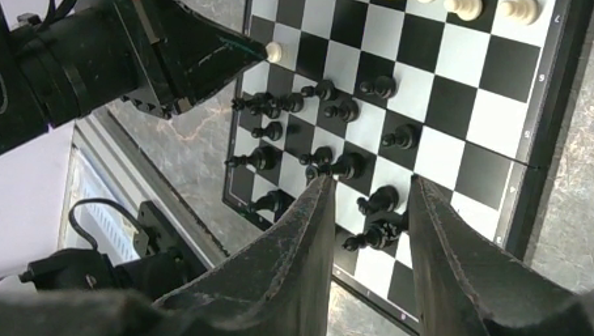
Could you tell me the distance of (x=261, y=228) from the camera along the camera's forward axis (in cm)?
50.3

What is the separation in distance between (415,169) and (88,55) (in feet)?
0.674

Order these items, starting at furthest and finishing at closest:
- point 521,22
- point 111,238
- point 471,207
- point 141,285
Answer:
point 111,238
point 141,285
point 471,207
point 521,22

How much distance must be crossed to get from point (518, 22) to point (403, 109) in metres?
0.097

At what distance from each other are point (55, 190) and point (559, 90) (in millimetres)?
766

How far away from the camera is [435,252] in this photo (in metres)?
0.094

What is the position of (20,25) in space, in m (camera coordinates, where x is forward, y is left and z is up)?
(0.326, 0.149, 0.079)

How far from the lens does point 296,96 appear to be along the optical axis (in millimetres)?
428

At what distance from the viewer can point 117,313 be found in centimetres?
3.6

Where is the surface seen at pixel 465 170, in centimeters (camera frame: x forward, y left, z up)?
(32.7, -10.1, -0.2)

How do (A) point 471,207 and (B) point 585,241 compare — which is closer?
(B) point 585,241

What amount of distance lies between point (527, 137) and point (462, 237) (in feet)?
0.725

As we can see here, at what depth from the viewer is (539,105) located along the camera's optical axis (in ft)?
0.936

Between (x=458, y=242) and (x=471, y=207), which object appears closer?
(x=458, y=242)

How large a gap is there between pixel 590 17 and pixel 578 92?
4.0 centimetres

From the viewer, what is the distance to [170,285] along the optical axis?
59.3 centimetres

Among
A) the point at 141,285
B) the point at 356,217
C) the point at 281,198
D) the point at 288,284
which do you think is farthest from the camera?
the point at 141,285

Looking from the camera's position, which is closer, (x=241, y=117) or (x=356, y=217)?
(x=356, y=217)

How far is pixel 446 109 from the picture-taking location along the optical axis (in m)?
0.330

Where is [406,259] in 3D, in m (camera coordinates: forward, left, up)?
(0.374, -0.074, -0.061)

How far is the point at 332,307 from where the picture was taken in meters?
0.464

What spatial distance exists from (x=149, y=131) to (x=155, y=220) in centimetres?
9.9

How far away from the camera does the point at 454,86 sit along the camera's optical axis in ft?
1.065
